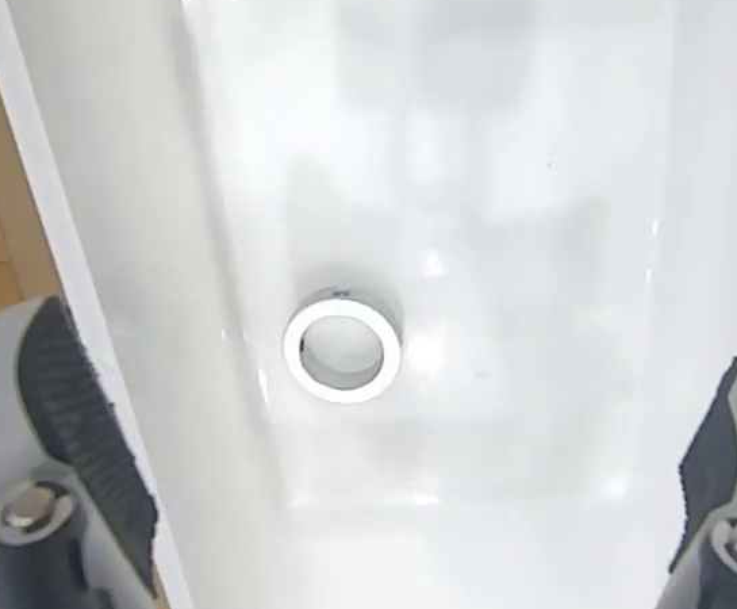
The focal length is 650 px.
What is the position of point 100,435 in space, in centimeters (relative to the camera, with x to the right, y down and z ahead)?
(-4.2, 2.0, 10.1)

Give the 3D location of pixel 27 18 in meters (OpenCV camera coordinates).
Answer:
(-0.083, -0.069, 0.160)

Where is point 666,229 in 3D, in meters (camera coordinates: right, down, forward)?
(0.117, -0.030, 0.250)

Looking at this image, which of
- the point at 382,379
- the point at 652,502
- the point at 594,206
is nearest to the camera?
the point at 594,206

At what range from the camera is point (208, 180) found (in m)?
0.263

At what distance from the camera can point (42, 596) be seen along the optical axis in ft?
0.232

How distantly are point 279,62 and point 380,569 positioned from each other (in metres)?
0.249

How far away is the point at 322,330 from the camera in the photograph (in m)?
0.283

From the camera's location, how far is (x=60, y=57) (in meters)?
0.170

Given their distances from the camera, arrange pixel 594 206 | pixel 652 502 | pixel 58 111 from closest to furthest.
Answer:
pixel 58 111
pixel 594 206
pixel 652 502

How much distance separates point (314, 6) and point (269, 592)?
23.7 centimetres

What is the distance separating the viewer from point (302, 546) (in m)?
0.337

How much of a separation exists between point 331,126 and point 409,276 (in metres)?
0.067

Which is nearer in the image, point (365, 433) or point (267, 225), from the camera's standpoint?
point (267, 225)

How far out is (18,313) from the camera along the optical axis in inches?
4.03

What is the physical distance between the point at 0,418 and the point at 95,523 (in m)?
0.020

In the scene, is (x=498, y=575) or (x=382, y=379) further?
(x=498, y=575)

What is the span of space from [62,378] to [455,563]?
10.81 inches

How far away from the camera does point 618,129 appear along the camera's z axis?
237 millimetres

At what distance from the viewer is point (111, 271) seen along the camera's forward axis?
7.58 inches

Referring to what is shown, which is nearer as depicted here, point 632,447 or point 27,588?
point 27,588

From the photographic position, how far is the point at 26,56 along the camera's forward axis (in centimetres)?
15.9
